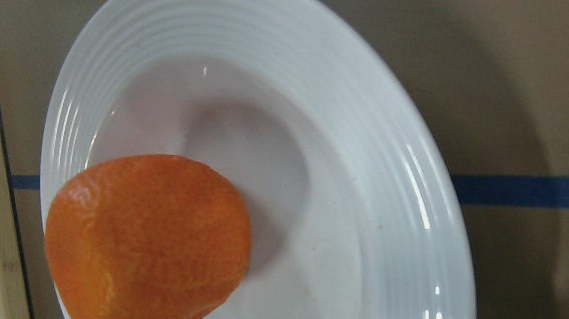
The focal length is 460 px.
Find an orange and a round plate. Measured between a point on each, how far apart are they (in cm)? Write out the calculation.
Orange: pixel (147, 239), depth: about 15.5 cm
Round plate: pixel (212, 64), depth: about 17.5 cm
Difference across the image: about 6.6 cm
Depth difference = 17.5 - 15.5 = 2.0 cm
Total distance = sqrt(difference across the image^2 + depth difference^2) = sqrt(6.6^2 + 2.0^2) = 6.9 cm
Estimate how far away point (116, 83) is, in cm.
20.2
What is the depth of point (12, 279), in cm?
33.7
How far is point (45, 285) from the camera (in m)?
0.32
